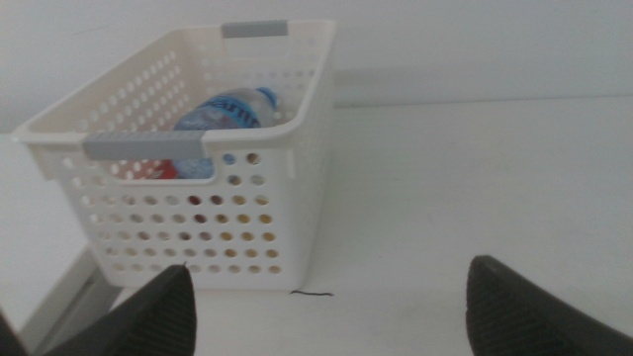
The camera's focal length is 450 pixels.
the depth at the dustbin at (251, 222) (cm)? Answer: 29.3 cm
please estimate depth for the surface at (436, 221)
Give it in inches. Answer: 16.1 in
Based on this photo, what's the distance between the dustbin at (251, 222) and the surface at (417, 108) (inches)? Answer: 15.2 in
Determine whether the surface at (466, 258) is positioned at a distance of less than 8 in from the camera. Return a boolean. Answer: false
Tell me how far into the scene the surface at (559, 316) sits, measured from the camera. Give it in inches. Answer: 3.3 in
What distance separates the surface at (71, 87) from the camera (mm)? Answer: 648 mm
